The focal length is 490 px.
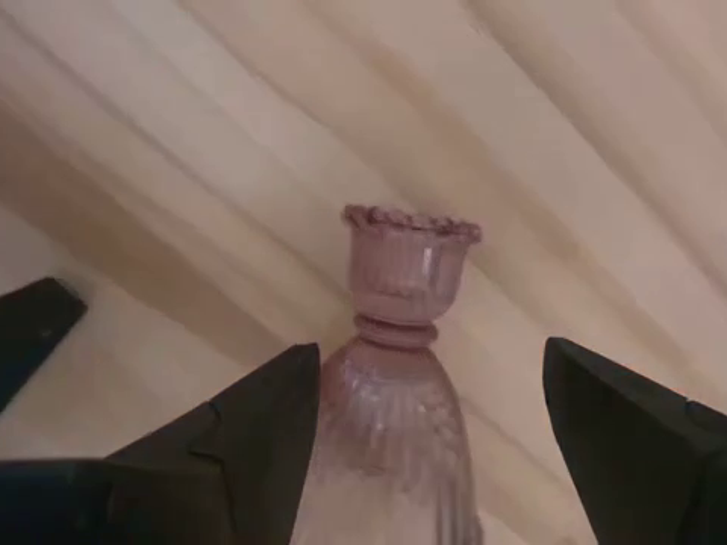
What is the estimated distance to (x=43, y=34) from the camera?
0.149m

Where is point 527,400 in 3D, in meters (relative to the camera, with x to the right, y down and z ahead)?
(0.057, 0.044, 0.167)

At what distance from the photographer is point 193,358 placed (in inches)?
6.73

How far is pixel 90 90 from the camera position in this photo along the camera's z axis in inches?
5.97

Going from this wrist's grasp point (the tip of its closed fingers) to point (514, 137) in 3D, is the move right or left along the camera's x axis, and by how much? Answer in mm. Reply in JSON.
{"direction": "right", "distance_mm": 30}

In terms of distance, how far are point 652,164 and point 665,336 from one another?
5.7 centimetres

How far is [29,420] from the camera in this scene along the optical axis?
7.13 inches

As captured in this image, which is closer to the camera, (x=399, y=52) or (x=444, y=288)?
(x=444, y=288)

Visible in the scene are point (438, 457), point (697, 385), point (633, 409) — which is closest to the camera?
point (633, 409)

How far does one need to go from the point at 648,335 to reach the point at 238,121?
5.86 inches

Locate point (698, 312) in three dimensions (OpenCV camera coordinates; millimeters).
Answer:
(110, 13, 155)

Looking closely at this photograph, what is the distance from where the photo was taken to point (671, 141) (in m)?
0.143

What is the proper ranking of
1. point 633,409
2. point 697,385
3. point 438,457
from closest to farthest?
point 633,409, point 438,457, point 697,385

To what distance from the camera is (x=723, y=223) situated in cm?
14.8

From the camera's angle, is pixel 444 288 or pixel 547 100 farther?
pixel 547 100

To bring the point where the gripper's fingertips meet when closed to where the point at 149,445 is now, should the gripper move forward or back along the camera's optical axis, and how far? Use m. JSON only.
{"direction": "back", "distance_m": 0.047}

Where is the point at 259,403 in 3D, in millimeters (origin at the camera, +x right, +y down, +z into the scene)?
(-15, 19, 73)

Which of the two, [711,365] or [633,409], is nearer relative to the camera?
[633,409]

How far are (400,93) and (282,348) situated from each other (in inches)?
3.58

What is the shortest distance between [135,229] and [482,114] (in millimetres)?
115

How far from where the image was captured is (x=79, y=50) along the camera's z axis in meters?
0.149

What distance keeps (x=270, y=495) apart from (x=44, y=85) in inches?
5.73

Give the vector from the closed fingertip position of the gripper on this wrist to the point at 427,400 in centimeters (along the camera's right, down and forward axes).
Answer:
(0.0, 1.1, 0.7)

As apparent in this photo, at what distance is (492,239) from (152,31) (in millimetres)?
119

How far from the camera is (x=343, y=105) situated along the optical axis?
0.148 m

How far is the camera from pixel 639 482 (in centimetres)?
7.1

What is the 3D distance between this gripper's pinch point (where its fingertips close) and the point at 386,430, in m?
0.021
